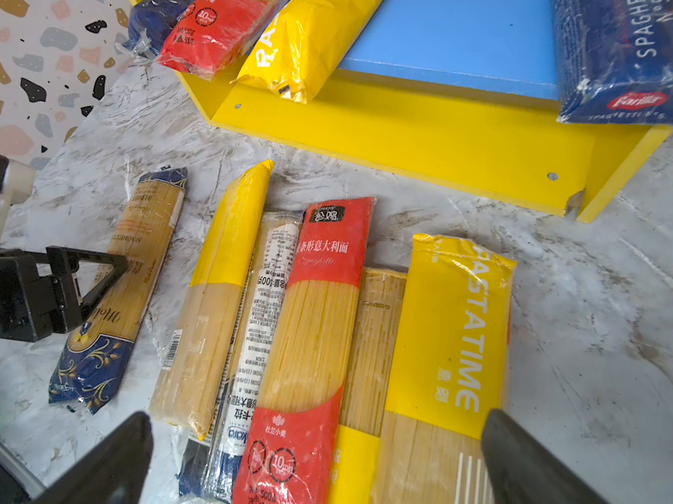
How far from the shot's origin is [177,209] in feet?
1.430

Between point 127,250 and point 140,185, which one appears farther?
point 140,185

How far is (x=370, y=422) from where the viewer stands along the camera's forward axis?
11.03 inches

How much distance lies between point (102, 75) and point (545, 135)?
2.601 feet

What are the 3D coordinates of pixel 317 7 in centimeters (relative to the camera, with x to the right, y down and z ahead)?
(-1.6, -18.9, 26.8)

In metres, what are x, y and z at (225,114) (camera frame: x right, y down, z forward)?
(-0.173, -0.199, 0.498)

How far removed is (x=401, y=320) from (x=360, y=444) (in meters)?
0.098

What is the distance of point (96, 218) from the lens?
1.548ft

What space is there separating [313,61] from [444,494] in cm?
30.8

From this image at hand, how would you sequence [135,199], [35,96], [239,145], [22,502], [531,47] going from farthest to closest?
[35,96], [239,145], [135,199], [22,502], [531,47]

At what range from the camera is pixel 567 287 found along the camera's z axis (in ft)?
1.075

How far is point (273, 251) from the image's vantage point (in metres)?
0.359

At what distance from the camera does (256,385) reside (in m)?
0.305

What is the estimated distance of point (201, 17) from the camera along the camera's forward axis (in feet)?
0.989

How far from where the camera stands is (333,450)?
0.266m

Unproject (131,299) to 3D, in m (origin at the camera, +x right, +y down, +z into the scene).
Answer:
(-0.241, 0.052, 0.381)

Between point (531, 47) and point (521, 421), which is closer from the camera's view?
point (531, 47)

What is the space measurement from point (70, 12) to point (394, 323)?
761mm

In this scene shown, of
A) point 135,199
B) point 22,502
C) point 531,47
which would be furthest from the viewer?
point 135,199

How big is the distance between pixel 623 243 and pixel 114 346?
20.79 inches

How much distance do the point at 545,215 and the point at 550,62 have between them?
153 mm

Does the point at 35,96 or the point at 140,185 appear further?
the point at 35,96

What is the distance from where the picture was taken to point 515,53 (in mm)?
265
